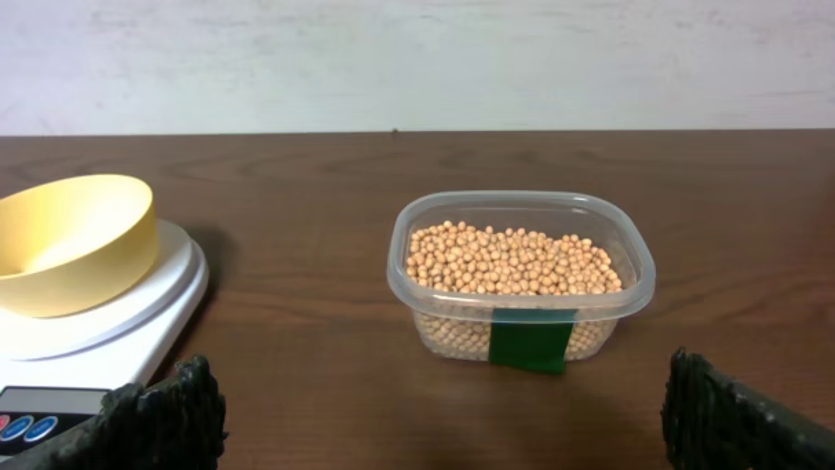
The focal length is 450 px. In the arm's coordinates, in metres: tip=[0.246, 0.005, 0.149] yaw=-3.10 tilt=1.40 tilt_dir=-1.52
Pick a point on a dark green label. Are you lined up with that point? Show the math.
Dark green label: at (529, 342)
Spot straight below the gripper: below the image
Error right in the image ≈ 0.053 m
Error up in the image ≈ 0.133 m
Image right, in the arm's axes = (cos(yaw), sin(yaw)) = (cos(-3.10), sin(-3.10)) = (-0.999, -0.042)
Image up, in the arm's axes = (-sin(yaw), cos(yaw)) = (0.042, -0.999)
Move = error right * image right + error up * image up = 0.053 * (-0.999, -0.042) + 0.133 * (0.042, -0.999) = (-0.047, -0.135) m
New position = tip + move = (0.246, 0.005) + (-0.047, -0.135) = (0.199, -0.130) m
Distance to move = sqrt((-0.047)^2 + (-0.135)^2) = 0.143 m
Lined up (within 0.02 m)? 0.143 >= 0.02, so no
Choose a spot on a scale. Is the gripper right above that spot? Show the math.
Scale: at (73, 356)
Spot straight below the gripper: below the image
Error right in the image ≈ -0.234 m
Error up in the image ≈ 0.131 m
Image right, in the arm's axes = (cos(yaw), sin(yaw)) = (cos(-3.10), sin(-3.10)) = (-0.999, -0.042)
Image up, in the arm's axes = (-sin(yaw), cos(yaw)) = (0.042, -0.999)
Move = error right * image right + error up * image up = -0.234 * (-0.999, -0.042) + 0.131 * (0.042, -0.999) = (0.239, -0.121) m
New position = tip + move = (0.246, 0.005) + (0.239, -0.121) = (0.485, -0.116) m
Distance to move = sqrt(0.239^2 + (-0.121)^2) = 0.268 m
Lined up (within 0.02 m)? 0.268 >= 0.02, so no
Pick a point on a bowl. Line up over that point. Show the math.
Bowl: at (76, 222)
Spot straight below the gripper: below the image
Error right in the image ≈ -0.272 m
Error up in the image ≈ 0.223 m
Image right, in the arm's axes = (cos(yaw), sin(yaw)) = (cos(-3.10), sin(-3.10)) = (-0.999, -0.042)
Image up, in the arm's axes = (-sin(yaw), cos(yaw)) = (0.042, -0.999)
Move = error right * image right + error up * image up = -0.272 * (-0.999, -0.042) + 0.223 * (0.042, -0.999) = (0.281, -0.211) m
New position = tip + move = (0.246, 0.005) + (0.281, -0.211) = (0.527, -0.206) m
Distance to move = sqrt(0.281^2 + (-0.211)^2) = 0.351 m
Already lined up (within 0.02 m)? 0.351 >= 0.02, so no
